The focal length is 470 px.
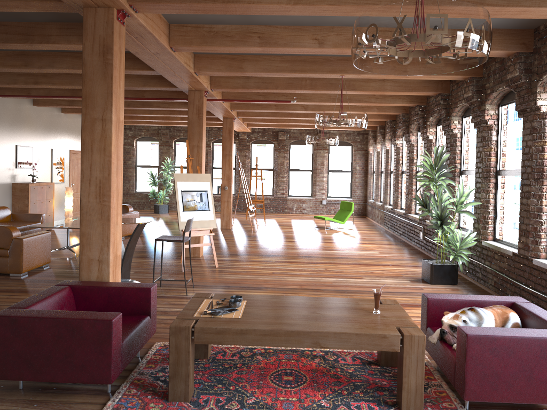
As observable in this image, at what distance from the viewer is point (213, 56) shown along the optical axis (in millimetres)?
7190

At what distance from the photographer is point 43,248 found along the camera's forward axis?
7465 mm

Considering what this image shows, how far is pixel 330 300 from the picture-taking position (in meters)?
4.02

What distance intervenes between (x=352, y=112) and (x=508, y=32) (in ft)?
7.28

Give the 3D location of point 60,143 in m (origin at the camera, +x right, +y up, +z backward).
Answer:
(-5.97, 1.10, -13.23)

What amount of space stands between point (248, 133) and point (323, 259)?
9744 mm

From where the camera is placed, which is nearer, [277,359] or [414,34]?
[414,34]

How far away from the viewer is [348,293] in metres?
6.41

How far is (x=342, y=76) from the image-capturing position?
726 cm

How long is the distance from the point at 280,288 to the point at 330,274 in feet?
4.23

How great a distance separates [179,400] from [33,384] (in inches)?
45.9

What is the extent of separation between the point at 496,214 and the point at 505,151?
92 centimetres

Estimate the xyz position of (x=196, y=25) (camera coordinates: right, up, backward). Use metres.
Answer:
(-0.93, 1.90, -5.72)

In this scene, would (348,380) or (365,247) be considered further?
(365,247)

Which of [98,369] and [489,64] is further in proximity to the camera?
[489,64]

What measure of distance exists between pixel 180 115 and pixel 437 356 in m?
10.7

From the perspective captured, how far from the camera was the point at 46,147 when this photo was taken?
12.5 meters

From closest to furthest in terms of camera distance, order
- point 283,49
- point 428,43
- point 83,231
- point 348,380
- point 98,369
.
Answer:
point 428,43
point 98,369
point 348,380
point 83,231
point 283,49

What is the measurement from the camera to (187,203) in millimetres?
7811

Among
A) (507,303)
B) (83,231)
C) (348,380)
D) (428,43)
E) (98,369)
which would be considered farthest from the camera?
(83,231)

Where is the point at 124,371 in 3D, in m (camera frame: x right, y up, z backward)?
(-1.19, -1.51, -3.78)

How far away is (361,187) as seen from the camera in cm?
1780

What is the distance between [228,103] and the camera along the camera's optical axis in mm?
11185
